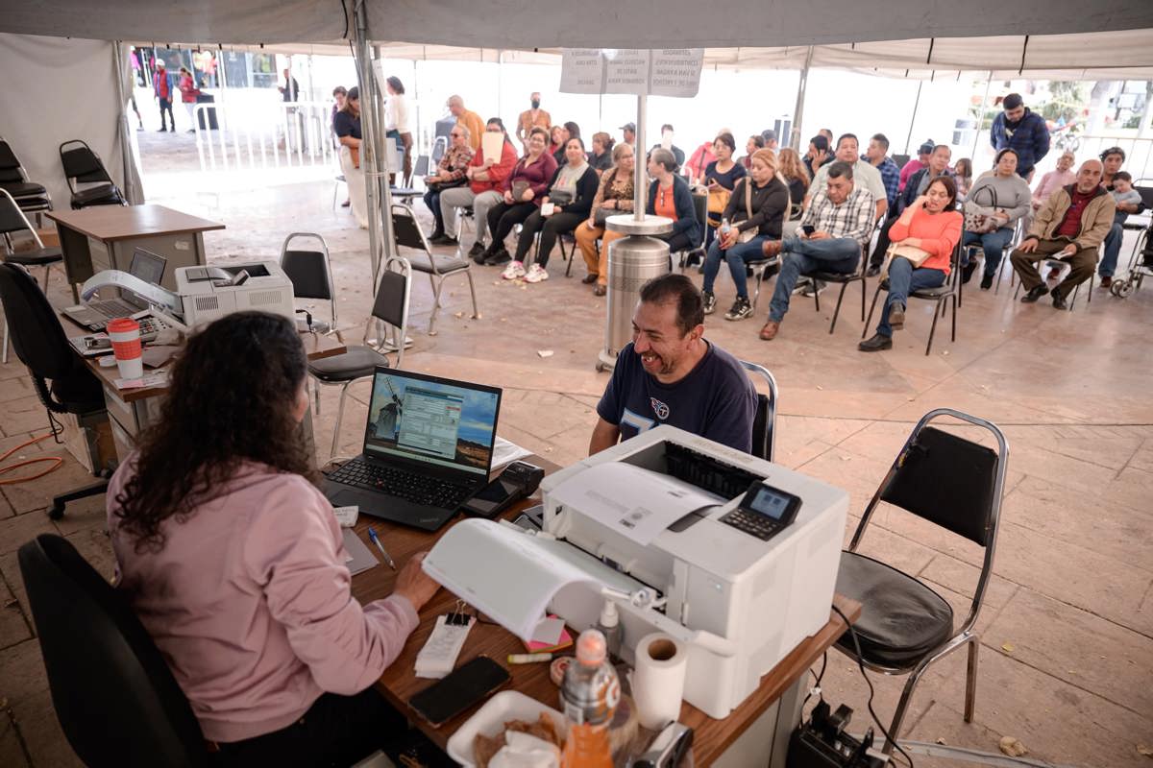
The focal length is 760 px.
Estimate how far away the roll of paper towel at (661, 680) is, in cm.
124.9
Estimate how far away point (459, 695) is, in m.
1.365
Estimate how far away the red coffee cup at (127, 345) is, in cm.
285.4
